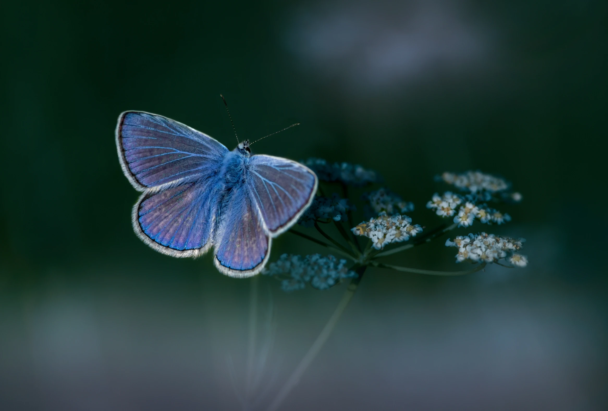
Longest visible extent of the white flower cluster at (309, 271)?
=> 0.5 in
the depth at the white flower cluster at (309, 271)?
=> 2.2 in
